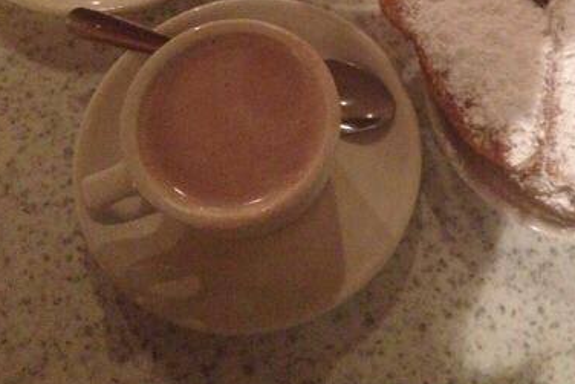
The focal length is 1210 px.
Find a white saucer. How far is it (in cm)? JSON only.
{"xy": [286, 253], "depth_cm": 48.8}
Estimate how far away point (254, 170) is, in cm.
46.7
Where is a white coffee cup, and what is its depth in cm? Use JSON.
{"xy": [201, 210], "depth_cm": 45.6}
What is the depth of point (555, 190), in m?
0.487
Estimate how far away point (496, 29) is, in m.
0.492
